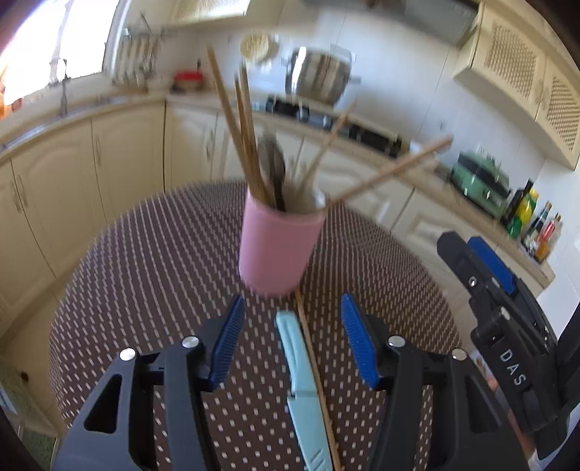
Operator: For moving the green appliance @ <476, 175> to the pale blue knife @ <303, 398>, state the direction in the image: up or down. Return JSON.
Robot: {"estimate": "down"}
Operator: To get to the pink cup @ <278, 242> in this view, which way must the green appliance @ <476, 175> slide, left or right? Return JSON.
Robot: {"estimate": "left"}
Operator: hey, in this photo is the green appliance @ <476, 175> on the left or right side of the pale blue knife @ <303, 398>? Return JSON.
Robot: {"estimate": "right"}
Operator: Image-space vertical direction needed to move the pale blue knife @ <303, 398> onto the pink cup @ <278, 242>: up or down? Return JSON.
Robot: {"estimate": "up"}
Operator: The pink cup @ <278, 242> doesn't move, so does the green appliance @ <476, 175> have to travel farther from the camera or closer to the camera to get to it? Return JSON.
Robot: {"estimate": "closer"}
